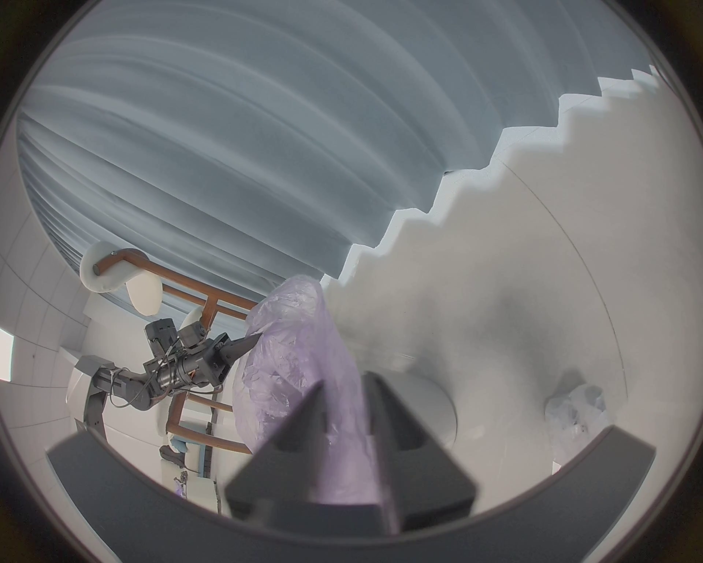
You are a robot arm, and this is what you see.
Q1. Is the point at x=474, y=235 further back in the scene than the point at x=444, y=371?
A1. Yes

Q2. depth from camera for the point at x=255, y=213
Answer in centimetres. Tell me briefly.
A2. It's roughly 52.8 cm from the lens.

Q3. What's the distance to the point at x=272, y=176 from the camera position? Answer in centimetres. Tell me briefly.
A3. Somewhere near 39.7 cm.

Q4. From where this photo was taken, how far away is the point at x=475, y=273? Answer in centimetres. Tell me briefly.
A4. Close to 32.1 cm.

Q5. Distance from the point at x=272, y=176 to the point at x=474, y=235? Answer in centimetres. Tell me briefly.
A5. The distance is about 47.7 cm.

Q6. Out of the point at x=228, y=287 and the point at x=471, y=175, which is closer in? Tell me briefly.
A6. I'd say the point at x=471, y=175.

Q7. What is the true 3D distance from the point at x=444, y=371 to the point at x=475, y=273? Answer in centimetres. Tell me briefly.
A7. It comes to 19.0 cm.

